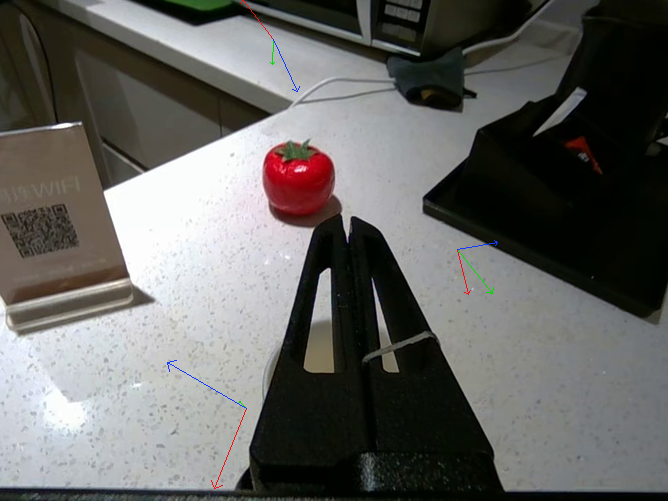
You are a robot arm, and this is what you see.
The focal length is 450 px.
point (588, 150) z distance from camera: 0.54 metres
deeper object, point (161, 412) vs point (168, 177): point (168, 177)
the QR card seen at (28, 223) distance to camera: 0.32 metres
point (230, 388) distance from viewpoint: 0.34 metres
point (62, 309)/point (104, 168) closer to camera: point (62, 309)
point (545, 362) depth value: 0.38 metres
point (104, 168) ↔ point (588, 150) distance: 1.30 metres
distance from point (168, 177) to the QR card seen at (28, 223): 0.21 metres
